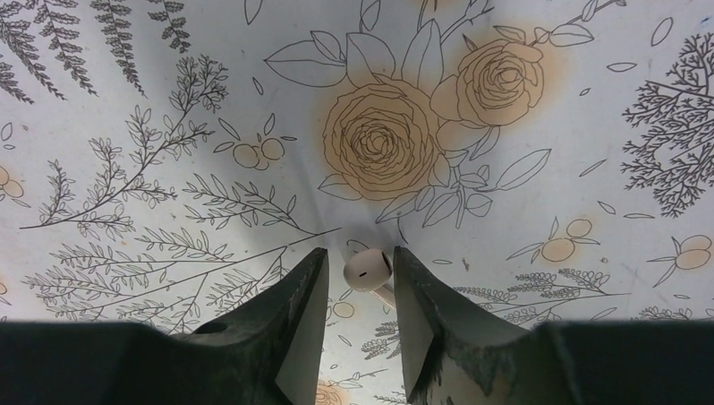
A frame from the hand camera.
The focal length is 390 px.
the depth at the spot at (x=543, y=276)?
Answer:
About 0.148 meters.
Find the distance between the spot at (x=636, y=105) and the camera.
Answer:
About 0.117 meters.
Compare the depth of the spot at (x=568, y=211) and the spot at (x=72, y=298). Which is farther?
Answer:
The spot at (x=72, y=298).
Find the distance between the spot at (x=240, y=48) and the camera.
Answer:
About 0.122 meters.
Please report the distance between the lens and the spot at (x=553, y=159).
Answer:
About 0.127 meters.
